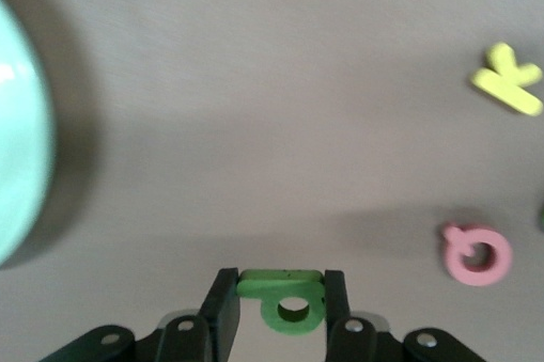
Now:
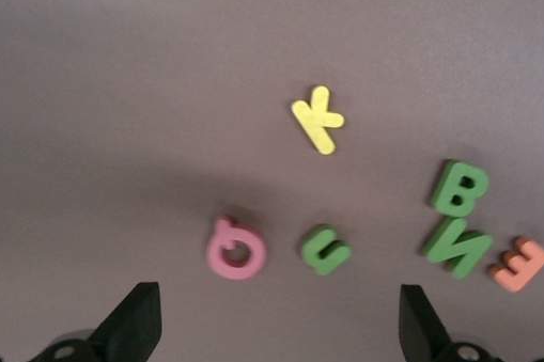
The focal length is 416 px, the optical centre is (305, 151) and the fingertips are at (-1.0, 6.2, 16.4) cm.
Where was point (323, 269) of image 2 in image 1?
out of view
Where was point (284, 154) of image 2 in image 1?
[486, 133]
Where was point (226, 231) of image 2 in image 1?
[459, 238]
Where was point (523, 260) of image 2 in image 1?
out of view
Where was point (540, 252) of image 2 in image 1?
out of view
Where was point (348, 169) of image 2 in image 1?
out of view
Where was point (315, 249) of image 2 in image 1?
out of view
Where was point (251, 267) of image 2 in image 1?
[501, 265]
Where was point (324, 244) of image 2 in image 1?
out of view
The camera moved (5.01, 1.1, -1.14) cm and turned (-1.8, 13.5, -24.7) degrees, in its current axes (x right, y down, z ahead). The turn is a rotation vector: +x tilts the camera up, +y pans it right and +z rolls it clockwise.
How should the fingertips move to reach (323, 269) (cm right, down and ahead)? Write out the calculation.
Same point in image 1: out of view, so can't triangulate
Depth ≈ 24.5 cm
Right of the camera = (x − centre x) × depth / focal length = (323 − 305) × 24.5 / 416 = 1.1 cm
Down from the camera = (y − centre y) × depth / focal length = (269 − 151) × 24.5 / 416 = 6.9 cm
Offset = (right, down, depth) − fingertips = (1.1, 6.9, 24.5) − (-1.0, 6.2, 16.4) = (2.1, 0.7, 8.1) cm
Between the fingers? no
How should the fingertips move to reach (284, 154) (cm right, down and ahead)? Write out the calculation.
Same point in image 1: (486, 133)
Lens distortion: small
Without the rotation = (486, 133) rotated by (1.8, -13.5, 24.7) degrees = (376, 174)
Shift in x = 376 − 284 = 92 px
Pixels from centre = 376 − 305 = 71 px
Depth = (focal length × move right − pixels from centre × move ahead) / shift = (416 × 5.01 − 71 × (-1.14)) / 92 = (2084.16 − (-80.94)) / 92 = 2165.1 / 92 = 23.5 cm
Right of the camera = (x − centre x) × depth / focal length = (284 − 305) × 23.5 / 416 = -1.2 cm
Down from the camera = (y − centre y) × depth / focal length = (154 − 151) × 23.5 / 416 = 0.2 cm
Offset = (right, down, depth) − fingertips = (-1.2, 0.2, 23.5) − (-1.0, 6.2, 16.4) = (-0.2, -6.0, 7.1) cm
Between the fingers? no
